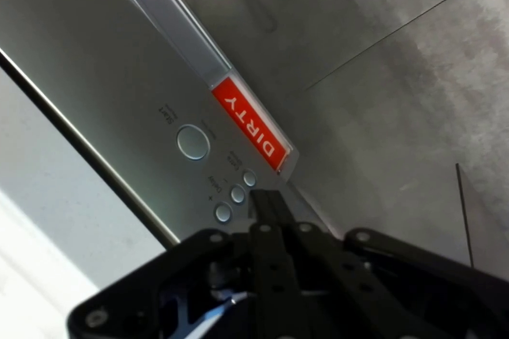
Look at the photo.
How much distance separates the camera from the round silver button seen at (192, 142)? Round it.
About 20 centimeters.
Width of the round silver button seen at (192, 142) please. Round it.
2 centimeters, roughly.
